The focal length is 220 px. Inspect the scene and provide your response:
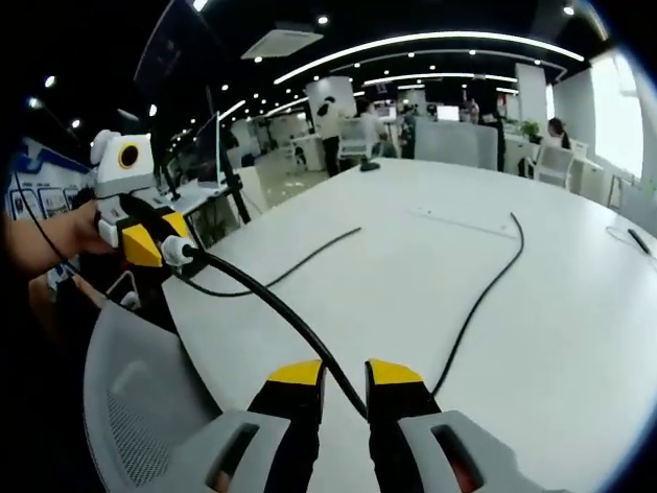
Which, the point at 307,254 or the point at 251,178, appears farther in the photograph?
the point at 251,178

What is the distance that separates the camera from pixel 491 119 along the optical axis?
1.864 m

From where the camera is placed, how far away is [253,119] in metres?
4.944

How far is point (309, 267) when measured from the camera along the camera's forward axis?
0.437 m

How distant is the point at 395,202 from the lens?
0.624 meters

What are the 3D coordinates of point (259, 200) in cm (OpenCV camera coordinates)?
(-68.6, -46.4, 209.2)

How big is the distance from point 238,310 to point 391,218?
412 mm

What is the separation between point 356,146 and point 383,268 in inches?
109.76

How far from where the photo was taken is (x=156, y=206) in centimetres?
17.4

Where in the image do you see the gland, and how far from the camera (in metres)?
[181, 251], 0.128 metres

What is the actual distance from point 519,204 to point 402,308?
573 mm

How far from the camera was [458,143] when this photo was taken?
88.3 centimetres

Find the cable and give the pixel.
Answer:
(306,334)

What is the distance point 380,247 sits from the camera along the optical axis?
44.9 centimetres

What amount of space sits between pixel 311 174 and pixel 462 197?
3842 mm

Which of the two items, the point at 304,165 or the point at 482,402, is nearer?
the point at 482,402

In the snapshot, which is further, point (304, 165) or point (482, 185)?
point (304, 165)

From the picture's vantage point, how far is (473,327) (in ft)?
0.796

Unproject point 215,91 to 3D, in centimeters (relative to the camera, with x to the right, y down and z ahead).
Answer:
(-255.2, -348.7, 355.6)
